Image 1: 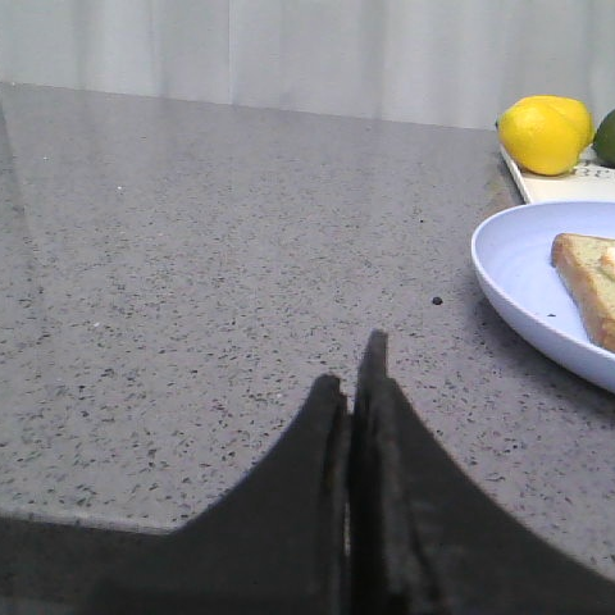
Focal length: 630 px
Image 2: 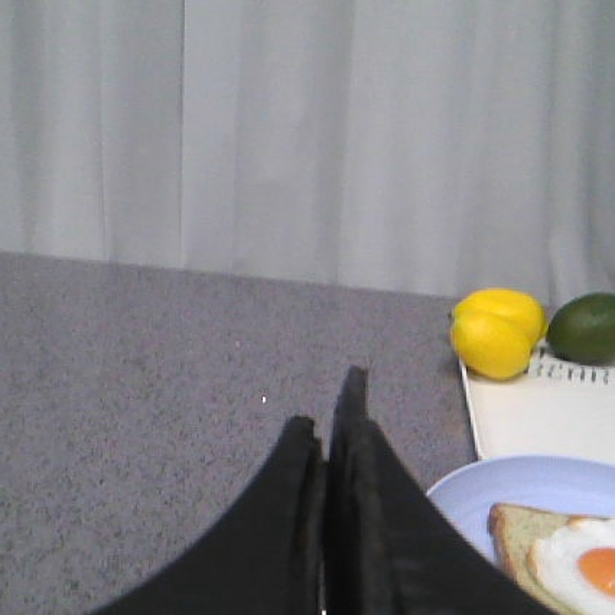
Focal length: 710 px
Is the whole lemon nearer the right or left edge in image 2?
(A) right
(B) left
(A) right
